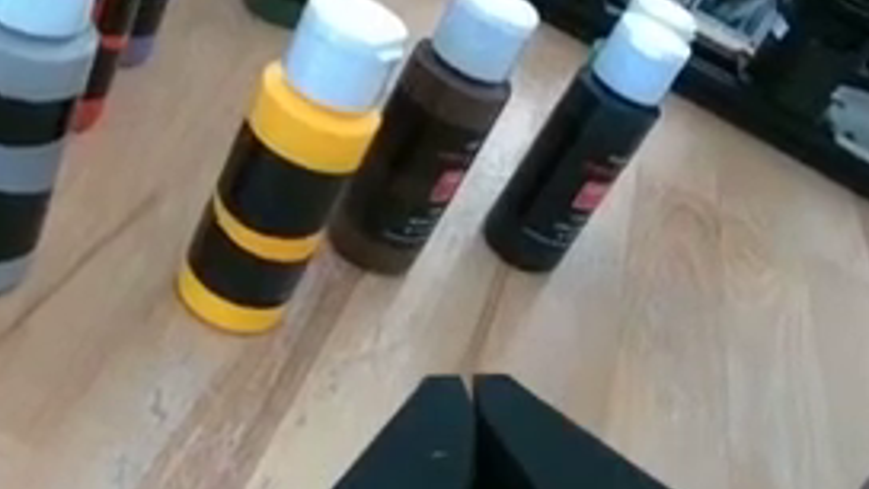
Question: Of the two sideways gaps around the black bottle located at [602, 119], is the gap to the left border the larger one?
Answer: Yes

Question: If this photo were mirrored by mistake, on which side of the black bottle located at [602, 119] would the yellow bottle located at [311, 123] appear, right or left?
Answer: Right

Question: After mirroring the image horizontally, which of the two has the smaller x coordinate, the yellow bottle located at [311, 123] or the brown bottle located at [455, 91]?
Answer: The brown bottle

